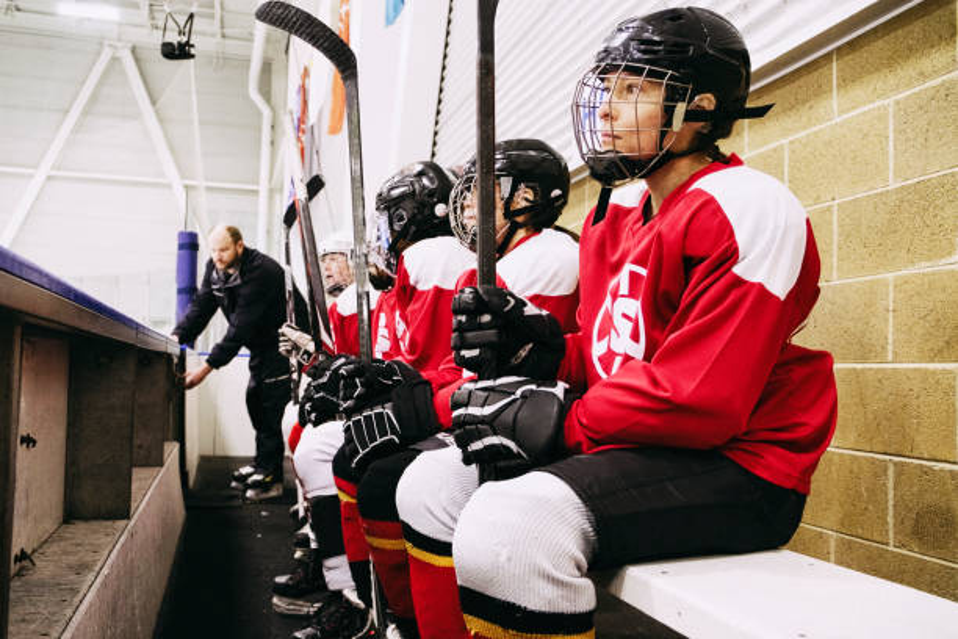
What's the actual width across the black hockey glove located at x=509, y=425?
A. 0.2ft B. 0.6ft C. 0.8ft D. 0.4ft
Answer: B. 0.6ft
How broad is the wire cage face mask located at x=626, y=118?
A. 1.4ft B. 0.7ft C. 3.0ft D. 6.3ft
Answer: B. 0.7ft
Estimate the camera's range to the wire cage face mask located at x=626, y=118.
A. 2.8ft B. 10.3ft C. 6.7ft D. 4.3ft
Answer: C. 6.7ft
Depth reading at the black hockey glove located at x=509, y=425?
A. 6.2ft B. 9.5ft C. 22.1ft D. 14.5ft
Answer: A. 6.2ft
